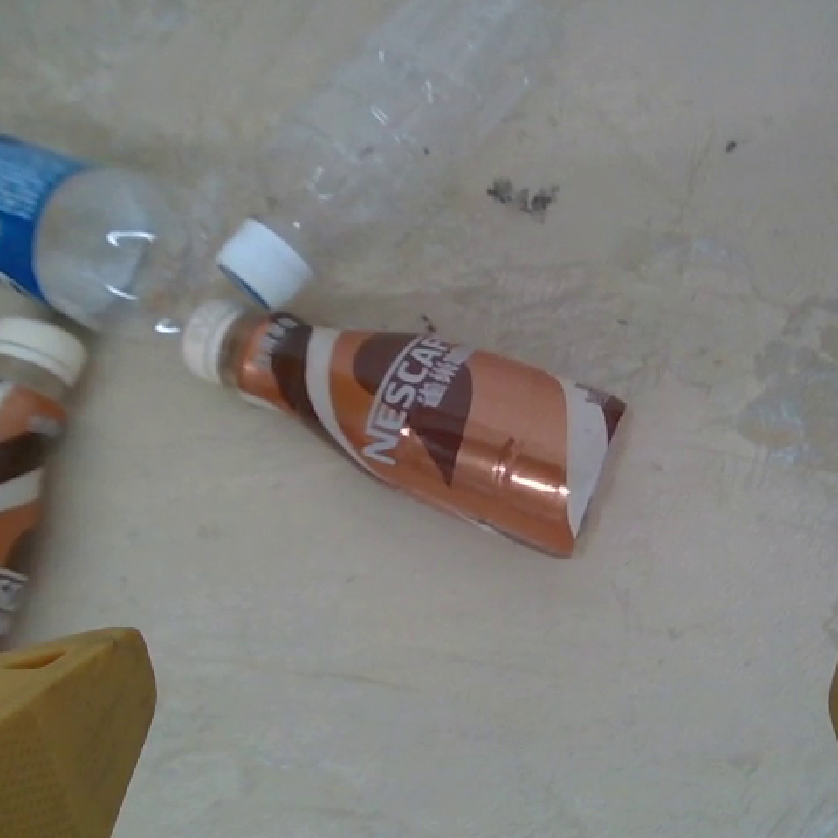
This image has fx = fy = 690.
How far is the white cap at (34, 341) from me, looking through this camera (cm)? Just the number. 25.3
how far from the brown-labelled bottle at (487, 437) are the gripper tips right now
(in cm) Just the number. 12.1
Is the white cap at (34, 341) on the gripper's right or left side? left
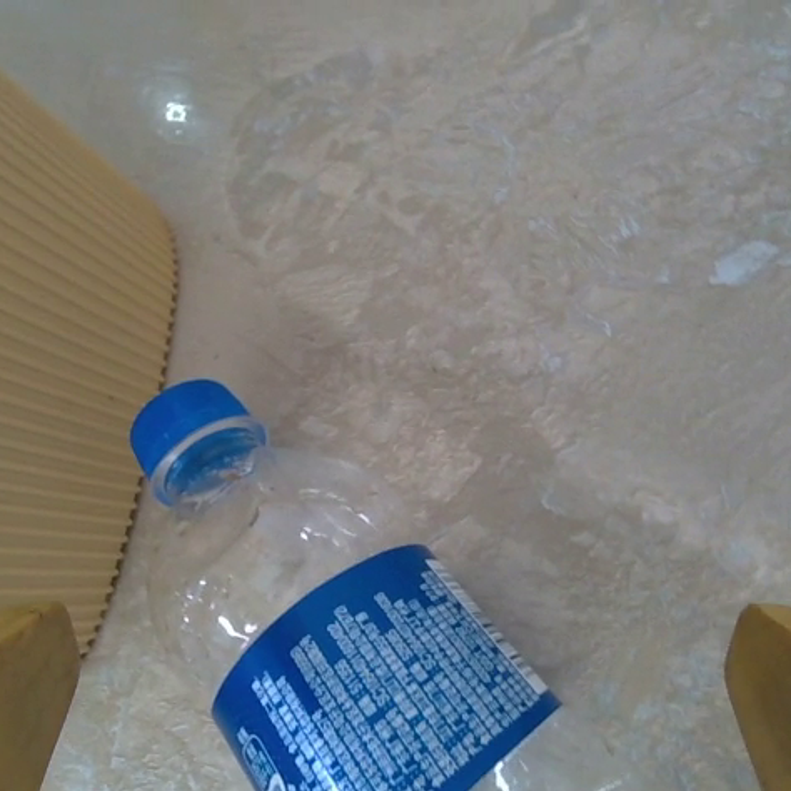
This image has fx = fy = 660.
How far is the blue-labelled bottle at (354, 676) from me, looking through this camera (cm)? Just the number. 11.1
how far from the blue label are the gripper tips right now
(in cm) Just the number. 2.3
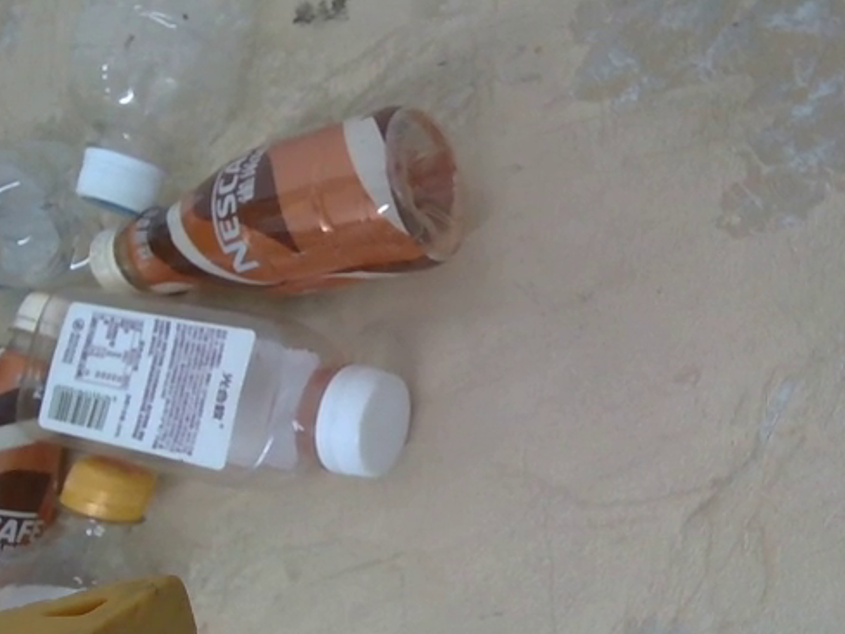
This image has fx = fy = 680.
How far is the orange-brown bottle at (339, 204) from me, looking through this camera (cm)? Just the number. 22.6
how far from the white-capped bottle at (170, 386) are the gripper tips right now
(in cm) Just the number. 21.4
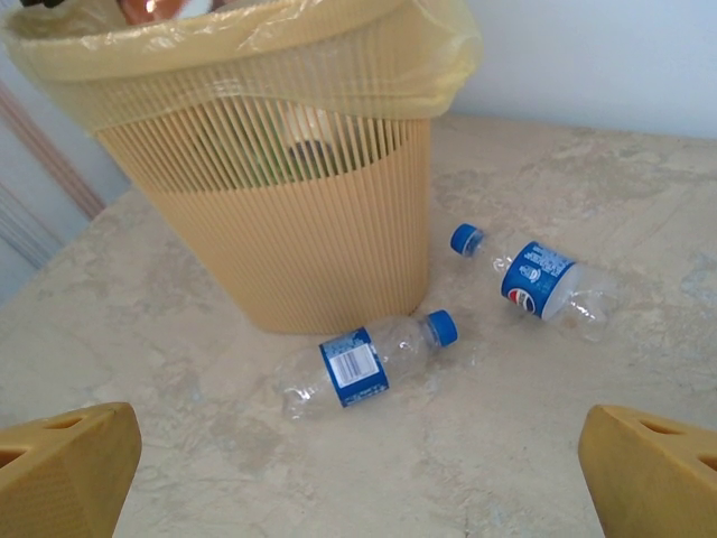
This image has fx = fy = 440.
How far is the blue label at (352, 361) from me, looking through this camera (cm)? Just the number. 34.9
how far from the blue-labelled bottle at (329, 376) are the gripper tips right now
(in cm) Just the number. 25.8
